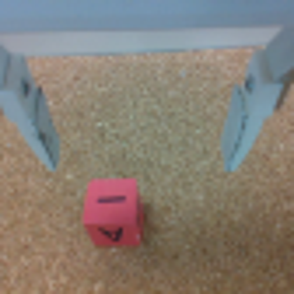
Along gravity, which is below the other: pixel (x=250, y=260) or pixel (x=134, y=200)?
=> pixel (x=250, y=260)
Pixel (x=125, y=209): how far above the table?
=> 0.035 m
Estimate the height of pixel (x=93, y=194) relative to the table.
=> 0.036 m
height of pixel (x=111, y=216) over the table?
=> 0.035 m
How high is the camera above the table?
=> 0.248 m
